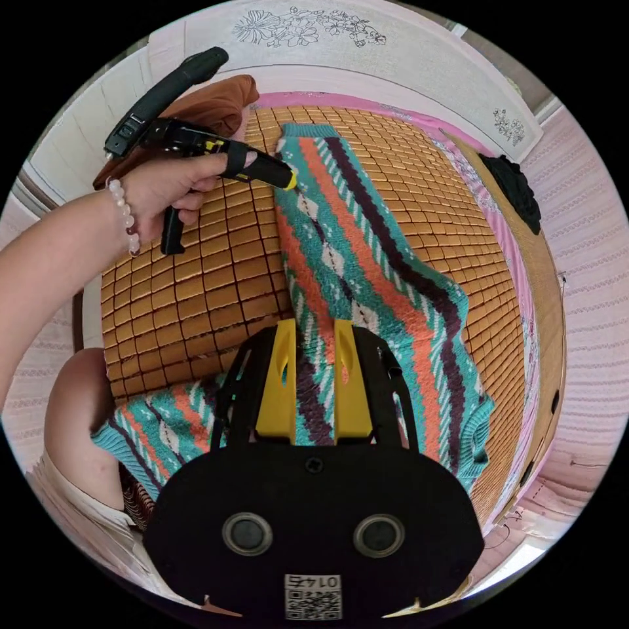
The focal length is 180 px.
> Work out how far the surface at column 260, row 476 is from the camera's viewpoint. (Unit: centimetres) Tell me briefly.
Around 4.0 cm.
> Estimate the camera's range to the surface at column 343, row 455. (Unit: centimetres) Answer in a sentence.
I'd say 4.6 cm.
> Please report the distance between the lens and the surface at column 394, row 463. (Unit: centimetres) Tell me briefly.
Roughly 4.3 cm.
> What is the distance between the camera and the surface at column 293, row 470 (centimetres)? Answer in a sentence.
The camera is 4.2 cm from the surface at column 293, row 470.
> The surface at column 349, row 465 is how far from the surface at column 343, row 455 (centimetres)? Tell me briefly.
Around 0.4 cm, point to point.
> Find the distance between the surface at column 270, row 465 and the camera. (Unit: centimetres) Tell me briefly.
Looks like 4.3 cm.
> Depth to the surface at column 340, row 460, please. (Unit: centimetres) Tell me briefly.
4.5 cm, roughly.
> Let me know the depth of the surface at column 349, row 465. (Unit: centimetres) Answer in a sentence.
I'd say 4.3 cm.
